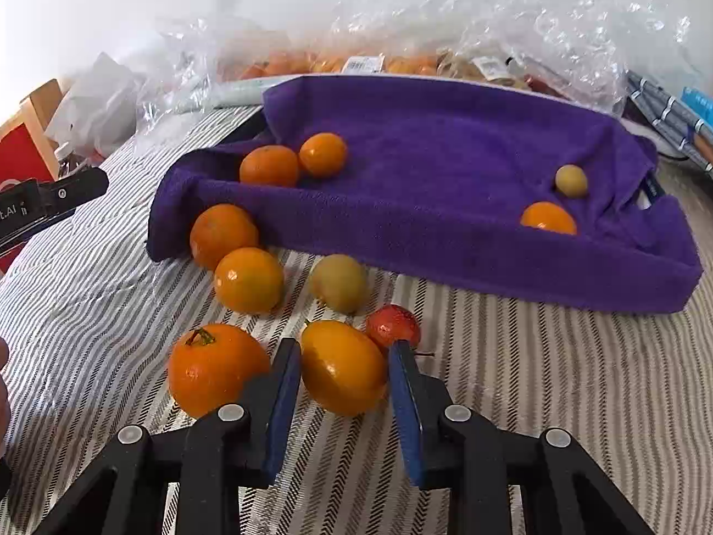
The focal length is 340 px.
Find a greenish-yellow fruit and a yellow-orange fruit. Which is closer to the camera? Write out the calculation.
Greenish-yellow fruit: at (338, 283), depth ≈ 15.0 cm
Yellow-orange fruit: at (343, 366), depth ≈ 10.4 cm
Depths: 10.4 < 15.0
Closer: yellow-orange fruit
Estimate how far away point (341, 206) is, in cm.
16.2
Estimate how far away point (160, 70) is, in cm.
34.1
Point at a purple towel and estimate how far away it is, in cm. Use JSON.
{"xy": [450, 148], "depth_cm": 24.8}
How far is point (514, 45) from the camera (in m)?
0.29
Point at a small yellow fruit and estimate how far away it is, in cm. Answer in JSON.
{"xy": [571, 180], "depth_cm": 18.5}
